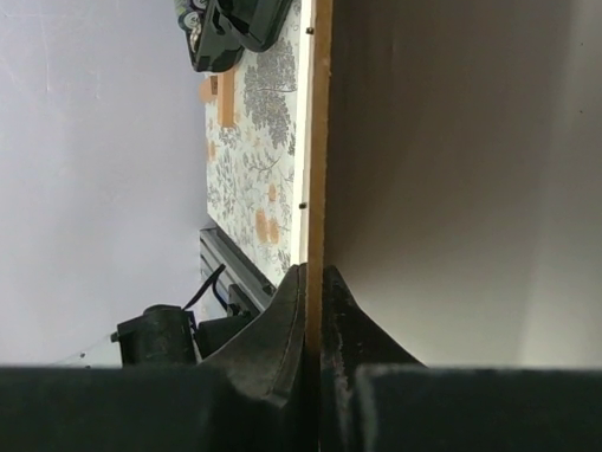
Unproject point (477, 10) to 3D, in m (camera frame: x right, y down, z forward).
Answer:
(0.085, -0.104, 0.240)

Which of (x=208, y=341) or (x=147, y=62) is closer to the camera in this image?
(x=208, y=341)

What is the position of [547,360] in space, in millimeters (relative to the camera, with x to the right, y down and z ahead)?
(109, 59, 224)

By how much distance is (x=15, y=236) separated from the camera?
76.3cm

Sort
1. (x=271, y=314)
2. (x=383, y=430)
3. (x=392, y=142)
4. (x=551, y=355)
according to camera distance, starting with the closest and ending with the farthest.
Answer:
(x=383, y=430), (x=271, y=314), (x=551, y=355), (x=392, y=142)

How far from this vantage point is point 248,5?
1.553 feet

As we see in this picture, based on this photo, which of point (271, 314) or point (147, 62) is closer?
point (271, 314)

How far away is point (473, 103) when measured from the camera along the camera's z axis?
24.9 cm

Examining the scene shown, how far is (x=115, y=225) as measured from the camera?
0.820 meters

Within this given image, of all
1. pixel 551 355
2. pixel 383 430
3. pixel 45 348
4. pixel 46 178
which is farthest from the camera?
pixel 45 348

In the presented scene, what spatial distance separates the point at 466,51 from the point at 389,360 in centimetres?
21.2

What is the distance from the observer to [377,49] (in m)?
0.320

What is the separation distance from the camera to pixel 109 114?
2.524 feet

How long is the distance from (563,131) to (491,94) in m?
0.045

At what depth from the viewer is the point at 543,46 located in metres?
0.209

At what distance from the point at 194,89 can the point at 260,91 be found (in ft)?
1.030

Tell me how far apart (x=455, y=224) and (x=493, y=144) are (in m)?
0.049

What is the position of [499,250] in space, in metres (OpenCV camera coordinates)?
(0.096, 0.012, 0.243)

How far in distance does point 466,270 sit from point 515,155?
6.8cm

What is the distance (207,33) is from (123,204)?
383mm

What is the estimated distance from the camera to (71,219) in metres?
0.789

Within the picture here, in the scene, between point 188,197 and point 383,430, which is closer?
point 383,430

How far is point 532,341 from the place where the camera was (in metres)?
0.230
